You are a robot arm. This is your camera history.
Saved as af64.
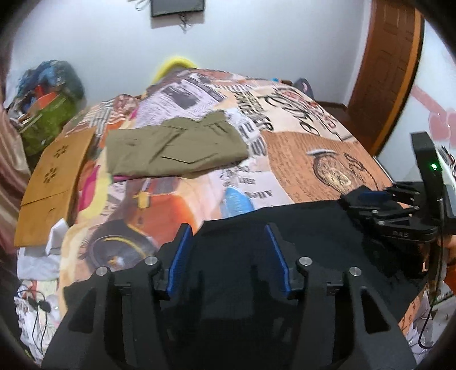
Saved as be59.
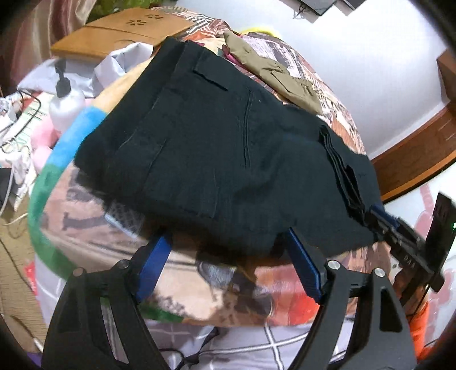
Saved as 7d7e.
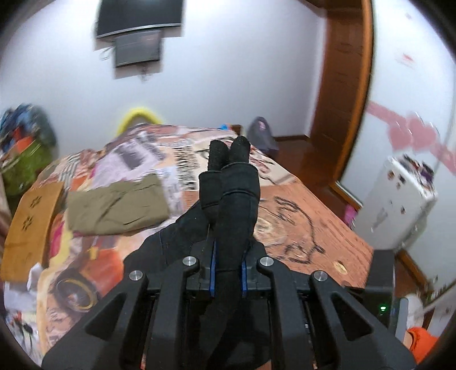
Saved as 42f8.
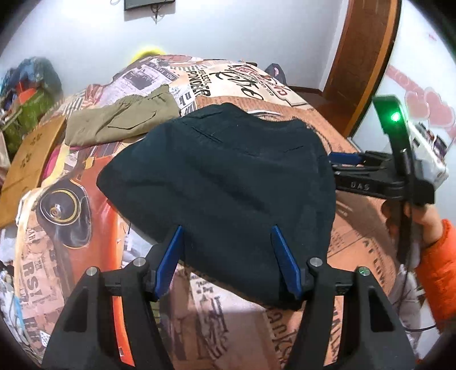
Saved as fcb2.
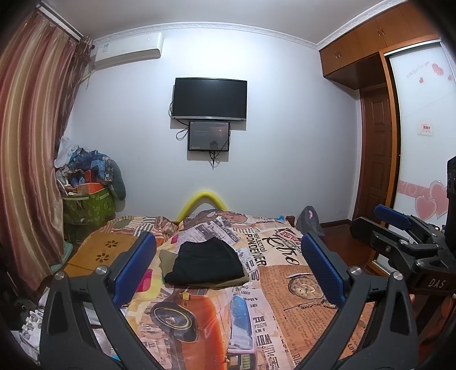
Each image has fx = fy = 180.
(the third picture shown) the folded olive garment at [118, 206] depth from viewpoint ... 39 centimetres
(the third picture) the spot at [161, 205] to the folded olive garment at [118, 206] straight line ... 13 centimetres
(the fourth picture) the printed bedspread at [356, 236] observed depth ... 15 centimetres
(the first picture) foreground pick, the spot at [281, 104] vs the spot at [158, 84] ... the spot at [281, 104]
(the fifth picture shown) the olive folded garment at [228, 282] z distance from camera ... 52 centimetres
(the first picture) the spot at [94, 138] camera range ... 56 centimetres
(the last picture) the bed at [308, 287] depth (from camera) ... 46 centimetres
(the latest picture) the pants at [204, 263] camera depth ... 59 centimetres
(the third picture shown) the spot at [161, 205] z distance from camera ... 40 centimetres
